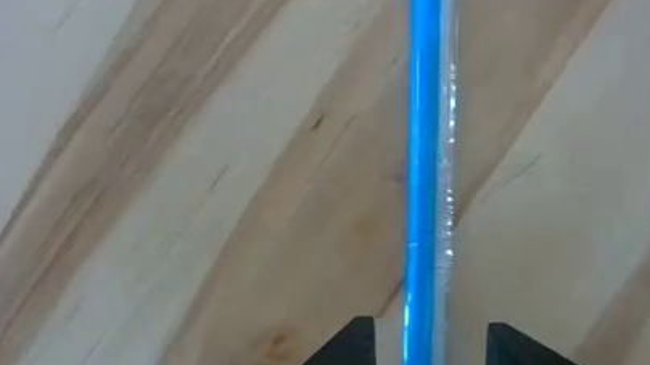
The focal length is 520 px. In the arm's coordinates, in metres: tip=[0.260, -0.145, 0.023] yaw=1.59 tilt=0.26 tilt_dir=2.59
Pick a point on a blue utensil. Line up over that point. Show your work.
Blue utensil: at (425, 200)
Where the gripper would land: (423, 322)
Offset right in the picture: about 0.001 m
Offset up in the picture: about 0.029 m
Picture right, in the arm's axes = (cos(yaw), sin(yaw)) = (cos(1.59), sin(1.59)) = (-0.019, 1.000)
Picture up, in the arm's axes = (-sin(yaw), cos(yaw)) = (-1.000, -0.019)
Move = offset right * picture right + offset up * picture up = 0.001 * (-0.019, 1.000) + 0.029 * (-1.000, -0.019) = (-0.029, 0.000) m
Target = tip + move = (0.260, -0.145) + (-0.029, 0.000) = (0.231, -0.145) m
Length of the move = sqrt((-0.029)^2 + 0.000^2) = 0.029 m
Lined up before the move (within 0.02 m)? 0.029 >= 0.02, so no
